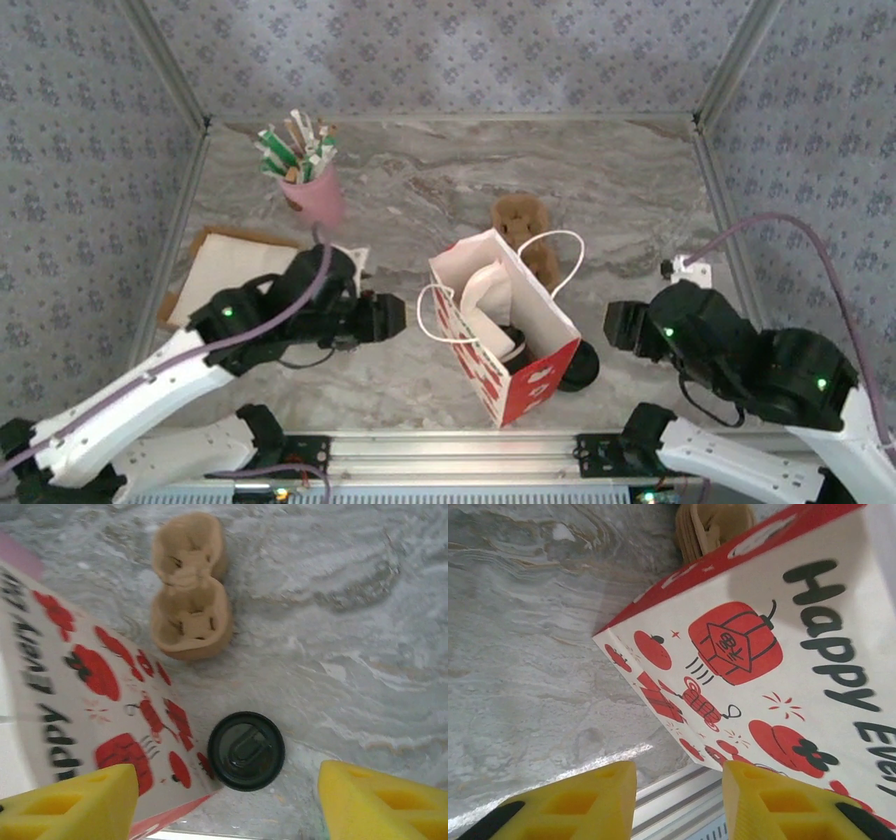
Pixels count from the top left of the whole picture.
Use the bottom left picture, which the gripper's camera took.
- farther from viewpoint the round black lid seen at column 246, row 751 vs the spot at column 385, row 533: spot at column 385, row 533
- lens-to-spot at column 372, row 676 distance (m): 0.34
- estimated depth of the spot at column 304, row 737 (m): 0.34
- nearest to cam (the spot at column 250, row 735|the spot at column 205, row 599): spot at column 250, row 735
